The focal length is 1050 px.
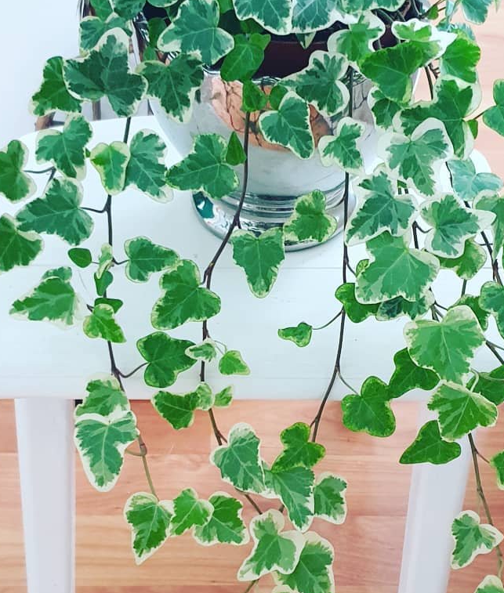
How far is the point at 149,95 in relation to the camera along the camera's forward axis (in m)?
0.51

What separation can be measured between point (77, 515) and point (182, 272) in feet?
1.89

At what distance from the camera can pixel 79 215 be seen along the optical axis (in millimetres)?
506

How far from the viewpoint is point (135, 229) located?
677 mm

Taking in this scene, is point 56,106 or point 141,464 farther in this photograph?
point 141,464

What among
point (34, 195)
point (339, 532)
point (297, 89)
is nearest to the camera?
point (297, 89)

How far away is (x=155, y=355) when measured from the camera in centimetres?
53

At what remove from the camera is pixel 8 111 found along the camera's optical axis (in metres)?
1.11

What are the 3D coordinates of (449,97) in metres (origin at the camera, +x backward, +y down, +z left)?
(-0.48, -0.09, -0.09)

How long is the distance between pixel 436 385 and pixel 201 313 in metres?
0.13

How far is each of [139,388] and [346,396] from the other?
15cm

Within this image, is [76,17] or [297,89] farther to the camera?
[76,17]

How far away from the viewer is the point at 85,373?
0.61m

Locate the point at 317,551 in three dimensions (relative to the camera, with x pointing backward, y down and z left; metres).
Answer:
(-0.56, 0.13, -0.03)

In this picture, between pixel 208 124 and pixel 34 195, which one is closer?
pixel 208 124

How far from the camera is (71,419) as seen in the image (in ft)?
2.32

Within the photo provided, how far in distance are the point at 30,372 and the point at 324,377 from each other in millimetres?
170

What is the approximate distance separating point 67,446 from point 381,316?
10.6 inches

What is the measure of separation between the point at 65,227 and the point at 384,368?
22 centimetres

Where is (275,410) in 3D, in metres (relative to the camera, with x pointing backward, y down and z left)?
(-1.11, 0.12, -0.02)

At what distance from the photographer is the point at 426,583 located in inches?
31.3

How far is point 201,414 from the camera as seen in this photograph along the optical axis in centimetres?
114

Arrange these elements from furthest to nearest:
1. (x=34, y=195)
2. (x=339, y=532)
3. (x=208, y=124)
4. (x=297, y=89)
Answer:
(x=339, y=532) > (x=34, y=195) > (x=208, y=124) > (x=297, y=89)
